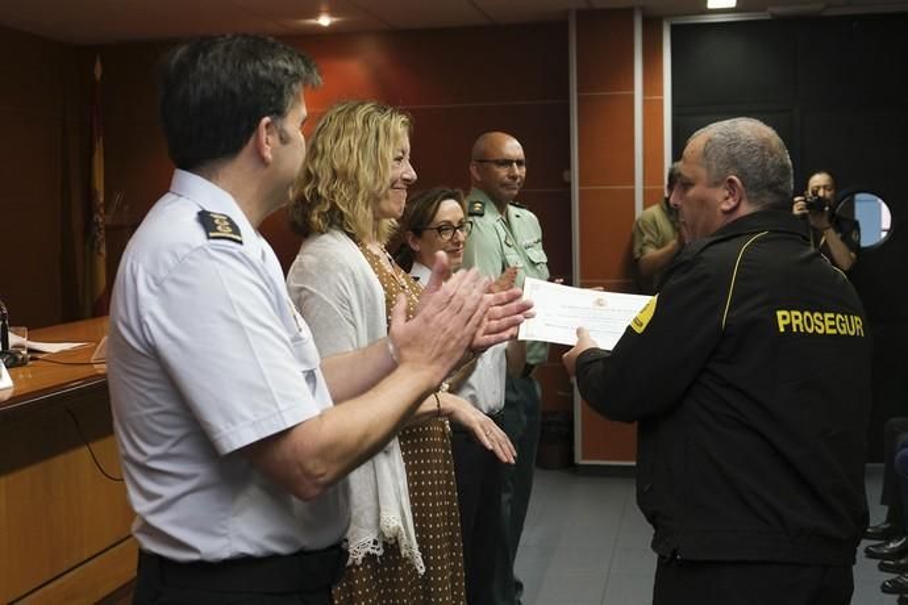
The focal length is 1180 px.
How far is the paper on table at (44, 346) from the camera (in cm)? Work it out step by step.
Opposite edges: (9, 336), (87, 345)
Physical span ≈ 27.1 cm
Span in pixels = √((87 − 9)² + (345 − 336)²) = 79 px
Depth = focal length × physical span / span in pixels = 1180 × 27.1 / 79 = 404.8 cm
